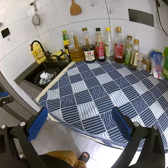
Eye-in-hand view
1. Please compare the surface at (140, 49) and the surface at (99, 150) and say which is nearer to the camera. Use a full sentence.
Comparing the surface at (140, 49) and the surface at (99, 150), the smaller distance from the camera belongs to the surface at (140, 49).
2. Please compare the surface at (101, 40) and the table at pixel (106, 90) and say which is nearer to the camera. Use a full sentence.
Comparing the surface at (101, 40) and the table at pixel (106, 90), the smaller distance from the camera belongs to the table at pixel (106, 90).
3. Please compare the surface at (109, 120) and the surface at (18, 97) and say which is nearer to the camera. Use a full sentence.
Comparing the surface at (109, 120) and the surface at (18, 97), the smaller distance from the camera belongs to the surface at (109, 120).
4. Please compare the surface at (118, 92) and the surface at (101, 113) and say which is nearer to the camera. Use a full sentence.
Comparing the surface at (118, 92) and the surface at (101, 113), the smaller distance from the camera belongs to the surface at (101, 113).
